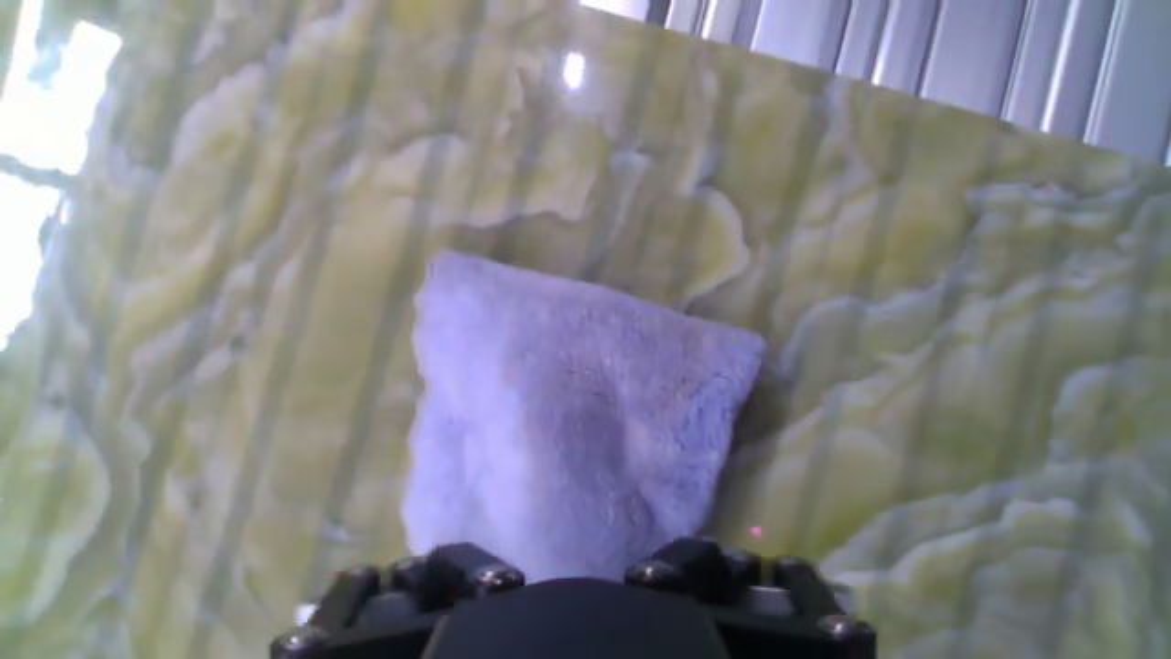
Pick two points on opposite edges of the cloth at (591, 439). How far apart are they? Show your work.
True size ≈ 13.0 cm
Opposite edges: (421, 398), (720, 471)
Apparent size = √((720 - 421)² + (471 - 398)²) = 308 px
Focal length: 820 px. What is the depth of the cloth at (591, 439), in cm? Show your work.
Depth = focal length · true size / apparent size = 820 · 13.0 / 308 = 34.6 cm
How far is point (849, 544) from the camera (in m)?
0.365
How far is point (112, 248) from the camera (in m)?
0.367
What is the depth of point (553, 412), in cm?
32.3
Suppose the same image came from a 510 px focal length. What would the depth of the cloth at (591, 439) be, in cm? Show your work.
Depth = focal length · true size / apparent size = 510 · 13.0 / 308 = 21.5 cm
